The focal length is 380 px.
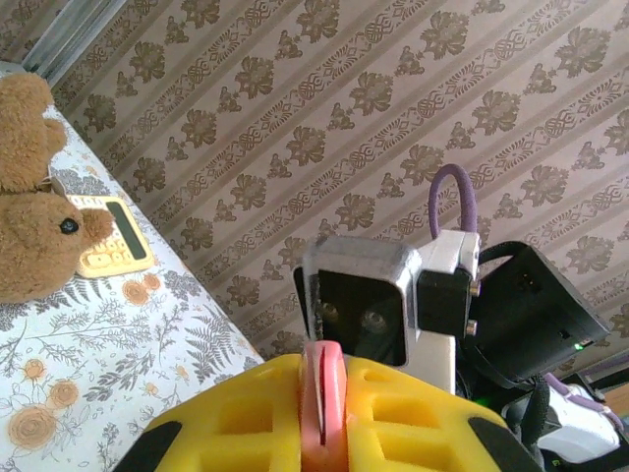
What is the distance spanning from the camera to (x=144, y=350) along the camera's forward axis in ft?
1.673

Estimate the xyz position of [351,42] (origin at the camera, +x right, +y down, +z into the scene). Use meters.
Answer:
(0.052, -0.304, 0.597)

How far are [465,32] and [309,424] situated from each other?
64.5 cm

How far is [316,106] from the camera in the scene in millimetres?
632

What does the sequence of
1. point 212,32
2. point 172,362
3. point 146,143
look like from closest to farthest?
point 172,362 → point 212,32 → point 146,143

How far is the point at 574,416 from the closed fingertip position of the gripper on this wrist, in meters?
0.349

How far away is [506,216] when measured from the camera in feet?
2.068

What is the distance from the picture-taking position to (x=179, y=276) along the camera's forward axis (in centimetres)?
64.8

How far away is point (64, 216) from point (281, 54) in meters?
0.413

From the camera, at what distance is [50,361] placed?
405 millimetres

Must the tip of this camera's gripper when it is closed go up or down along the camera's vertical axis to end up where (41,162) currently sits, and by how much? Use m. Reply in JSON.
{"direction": "up", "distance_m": 0.113}

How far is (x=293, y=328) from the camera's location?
2.468ft

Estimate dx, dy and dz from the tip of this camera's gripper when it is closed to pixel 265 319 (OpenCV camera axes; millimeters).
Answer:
(-105, 128, 664)

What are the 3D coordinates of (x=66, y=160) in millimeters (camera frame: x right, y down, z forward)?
(-391, -118, 589)

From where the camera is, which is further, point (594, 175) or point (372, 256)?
point (594, 175)

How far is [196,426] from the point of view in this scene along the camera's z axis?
0.063 m

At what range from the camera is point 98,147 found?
72.0 centimetres

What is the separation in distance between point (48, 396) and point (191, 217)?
396mm

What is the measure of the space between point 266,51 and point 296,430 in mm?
657

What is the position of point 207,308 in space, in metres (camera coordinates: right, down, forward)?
(-0.191, 0.124, 0.663)

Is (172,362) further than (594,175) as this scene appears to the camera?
No

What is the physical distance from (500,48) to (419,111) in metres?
0.144

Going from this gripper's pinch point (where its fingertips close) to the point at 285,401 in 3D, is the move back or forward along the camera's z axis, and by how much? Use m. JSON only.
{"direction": "back", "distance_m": 0.024}

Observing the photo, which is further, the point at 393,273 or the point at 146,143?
the point at 146,143

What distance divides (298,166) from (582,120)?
1.468 feet

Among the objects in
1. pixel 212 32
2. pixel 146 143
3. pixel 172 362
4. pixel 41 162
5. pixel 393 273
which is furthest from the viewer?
pixel 146 143

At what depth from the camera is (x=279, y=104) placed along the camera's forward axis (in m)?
0.641
